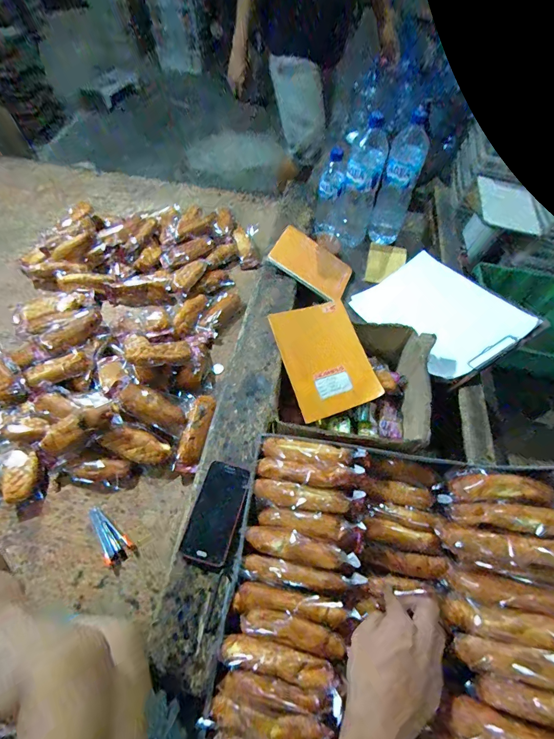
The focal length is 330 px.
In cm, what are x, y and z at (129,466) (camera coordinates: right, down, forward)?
(-26.9, 17.7, 60.5)

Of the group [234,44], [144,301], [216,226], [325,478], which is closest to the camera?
[325,478]

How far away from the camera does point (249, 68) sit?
1.55 m

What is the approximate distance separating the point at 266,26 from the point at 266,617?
1834 mm

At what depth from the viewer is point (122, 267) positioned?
904 millimetres

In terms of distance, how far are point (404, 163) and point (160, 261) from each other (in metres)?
0.68

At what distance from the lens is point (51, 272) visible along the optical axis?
0.86 m

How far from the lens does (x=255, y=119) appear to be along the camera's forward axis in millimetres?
1874

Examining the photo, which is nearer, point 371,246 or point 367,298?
point 367,298

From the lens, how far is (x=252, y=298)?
2.639 feet

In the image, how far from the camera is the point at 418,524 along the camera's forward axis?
45.7 centimetres

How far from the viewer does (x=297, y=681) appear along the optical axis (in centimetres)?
36.9

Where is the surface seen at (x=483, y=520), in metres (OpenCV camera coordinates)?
(0.243, 0.177, 0.390)

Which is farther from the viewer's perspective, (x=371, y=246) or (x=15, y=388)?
(x=371, y=246)

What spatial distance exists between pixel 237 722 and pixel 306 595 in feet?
0.46

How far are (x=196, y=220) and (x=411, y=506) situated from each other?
91.3 cm

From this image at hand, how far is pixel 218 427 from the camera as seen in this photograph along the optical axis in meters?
0.61

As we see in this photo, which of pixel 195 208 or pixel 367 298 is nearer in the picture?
pixel 367 298

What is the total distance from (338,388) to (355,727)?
43.5cm

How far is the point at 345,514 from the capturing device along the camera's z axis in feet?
1.47

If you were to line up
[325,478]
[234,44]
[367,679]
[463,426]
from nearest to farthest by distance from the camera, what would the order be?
1. [367,679]
2. [325,478]
3. [463,426]
4. [234,44]

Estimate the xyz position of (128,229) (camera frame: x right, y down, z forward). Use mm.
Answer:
(-408, -385, 910)

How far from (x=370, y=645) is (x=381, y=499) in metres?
0.17
